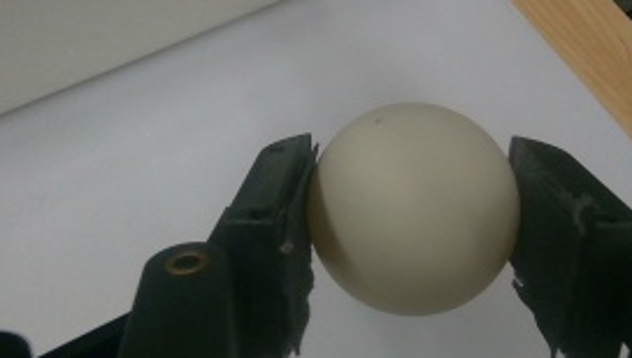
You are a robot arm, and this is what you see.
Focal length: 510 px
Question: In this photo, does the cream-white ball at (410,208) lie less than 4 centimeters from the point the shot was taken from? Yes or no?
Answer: no

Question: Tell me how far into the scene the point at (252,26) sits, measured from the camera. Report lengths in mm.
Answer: 318 millimeters

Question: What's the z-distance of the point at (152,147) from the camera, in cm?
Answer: 28.7 centimeters

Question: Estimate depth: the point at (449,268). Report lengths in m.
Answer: 0.082 meters

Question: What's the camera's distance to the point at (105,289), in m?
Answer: 0.261 meters

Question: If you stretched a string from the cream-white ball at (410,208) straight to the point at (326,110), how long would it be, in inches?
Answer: 8.9 inches

